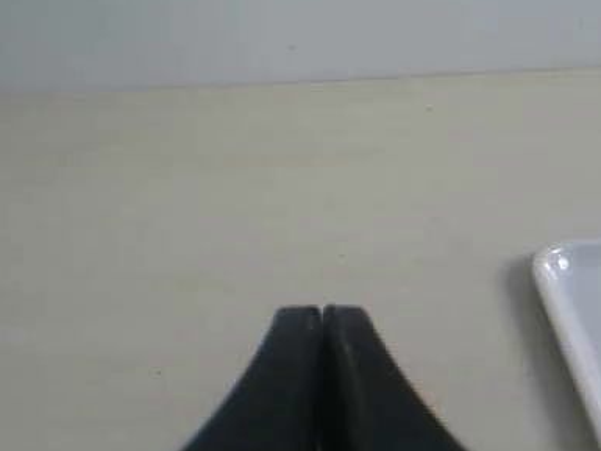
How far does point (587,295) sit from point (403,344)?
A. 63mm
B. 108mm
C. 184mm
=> B
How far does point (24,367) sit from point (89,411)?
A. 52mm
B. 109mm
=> A
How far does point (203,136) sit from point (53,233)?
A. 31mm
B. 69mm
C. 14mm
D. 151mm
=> D
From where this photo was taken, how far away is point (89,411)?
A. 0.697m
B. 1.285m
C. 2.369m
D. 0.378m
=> D
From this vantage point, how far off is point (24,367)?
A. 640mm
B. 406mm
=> B
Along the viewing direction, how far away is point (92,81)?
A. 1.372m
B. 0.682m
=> B
